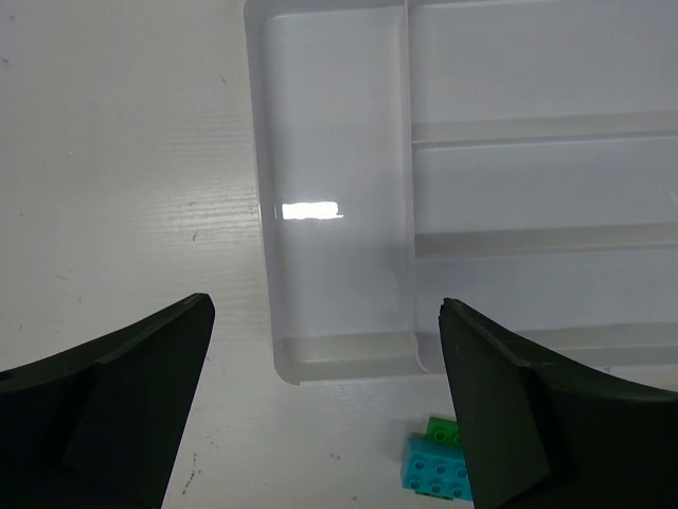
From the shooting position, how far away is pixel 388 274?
32.1 cm

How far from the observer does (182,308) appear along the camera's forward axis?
12.8 centimetres

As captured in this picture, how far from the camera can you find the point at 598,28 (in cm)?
29.2

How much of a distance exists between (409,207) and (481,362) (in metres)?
0.22

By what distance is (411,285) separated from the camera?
1.046 feet

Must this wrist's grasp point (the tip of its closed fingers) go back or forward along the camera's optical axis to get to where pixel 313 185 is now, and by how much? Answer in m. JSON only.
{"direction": "forward", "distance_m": 0.166}

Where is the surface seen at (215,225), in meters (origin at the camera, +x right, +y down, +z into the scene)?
(-0.096, -0.026, 0.323)

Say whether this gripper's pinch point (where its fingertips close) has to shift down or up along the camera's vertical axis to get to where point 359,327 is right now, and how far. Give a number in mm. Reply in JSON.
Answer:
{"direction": "down", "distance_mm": 37}

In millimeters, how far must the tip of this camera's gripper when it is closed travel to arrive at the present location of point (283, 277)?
179

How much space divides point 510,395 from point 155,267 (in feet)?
1.00

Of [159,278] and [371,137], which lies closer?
[371,137]

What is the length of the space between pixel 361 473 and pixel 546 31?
36.8 centimetres

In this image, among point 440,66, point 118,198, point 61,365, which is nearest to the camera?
point 61,365

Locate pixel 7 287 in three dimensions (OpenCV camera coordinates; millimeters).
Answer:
(-271, 24, 336)

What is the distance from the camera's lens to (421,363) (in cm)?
32.8

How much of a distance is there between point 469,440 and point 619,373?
280mm

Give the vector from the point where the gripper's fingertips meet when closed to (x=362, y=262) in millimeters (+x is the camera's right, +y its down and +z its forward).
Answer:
(24, -14, 171)

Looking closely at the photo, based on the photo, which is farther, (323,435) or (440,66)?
(323,435)

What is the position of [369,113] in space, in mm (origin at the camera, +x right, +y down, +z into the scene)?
(22, -107, 307)

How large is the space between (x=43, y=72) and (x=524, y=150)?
36.7cm

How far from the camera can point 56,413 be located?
2.74 inches

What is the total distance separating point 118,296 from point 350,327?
0.618ft

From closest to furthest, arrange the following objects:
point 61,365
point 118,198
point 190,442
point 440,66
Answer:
point 61,365 < point 440,66 < point 118,198 < point 190,442

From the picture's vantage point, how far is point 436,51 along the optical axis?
0.979 ft

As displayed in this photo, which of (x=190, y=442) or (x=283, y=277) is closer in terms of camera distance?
(x=283, y=277)

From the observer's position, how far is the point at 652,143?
300 mm

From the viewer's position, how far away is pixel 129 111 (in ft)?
1.03
